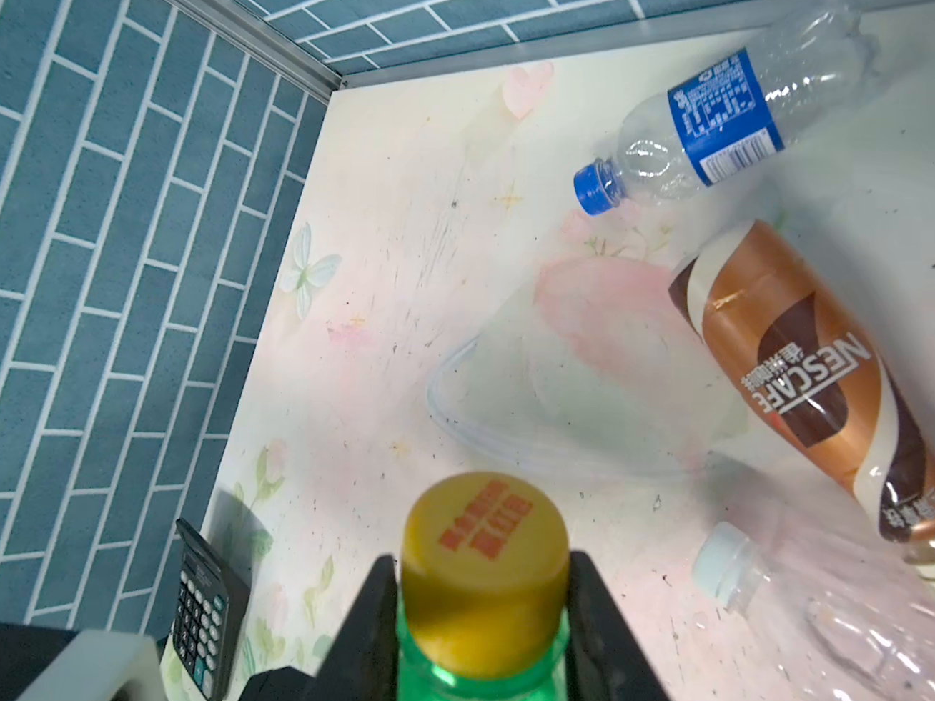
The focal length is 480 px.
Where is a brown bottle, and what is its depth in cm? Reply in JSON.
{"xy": [795, 351], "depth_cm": 20.7}
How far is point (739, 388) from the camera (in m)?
0.232
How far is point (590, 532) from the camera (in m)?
0.302
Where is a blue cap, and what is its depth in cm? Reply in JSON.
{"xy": [590, 179], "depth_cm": 31.2}
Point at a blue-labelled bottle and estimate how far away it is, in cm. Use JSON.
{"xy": [705, 128], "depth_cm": 25.7}
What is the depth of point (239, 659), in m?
0.491
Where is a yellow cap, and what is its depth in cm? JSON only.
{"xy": [486, 542], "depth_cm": 8.3}
